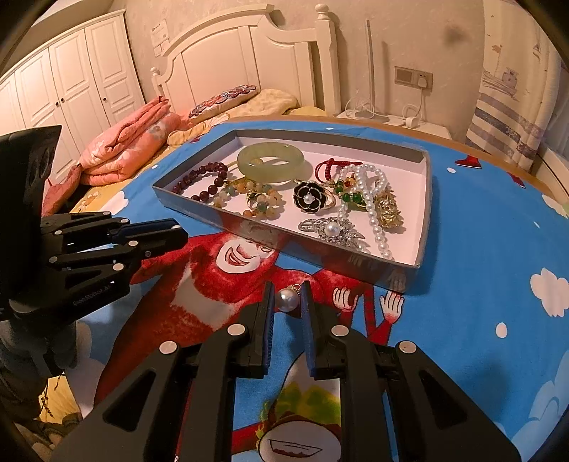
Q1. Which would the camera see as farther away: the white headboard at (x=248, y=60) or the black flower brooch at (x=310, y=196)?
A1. It's the white headboard.

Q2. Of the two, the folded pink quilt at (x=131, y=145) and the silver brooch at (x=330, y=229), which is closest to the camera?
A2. The silver brooch, by the look of it.

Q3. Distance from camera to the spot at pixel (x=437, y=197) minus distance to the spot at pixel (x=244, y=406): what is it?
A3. The spot at pixel (x=437, y=197) is farther by 0.092 m.

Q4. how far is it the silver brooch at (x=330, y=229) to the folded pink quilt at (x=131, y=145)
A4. The distance is about 1.109 m.

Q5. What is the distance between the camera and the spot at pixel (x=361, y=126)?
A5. Roughly 0.316 m from the viewpoint.

